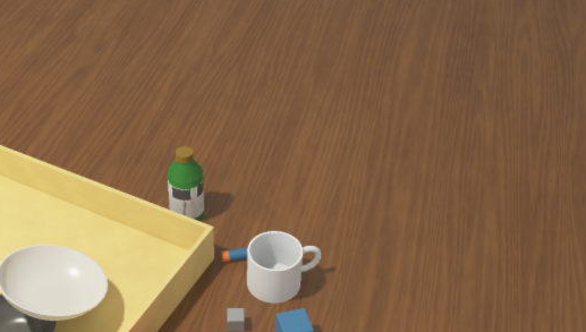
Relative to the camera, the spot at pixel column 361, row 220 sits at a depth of 1.52 metres.
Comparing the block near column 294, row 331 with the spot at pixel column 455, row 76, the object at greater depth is the spot at pixel column 455, row 76.
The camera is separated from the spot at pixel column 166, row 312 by 1.31 metres.
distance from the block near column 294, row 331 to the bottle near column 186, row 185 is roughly 0.33 metres
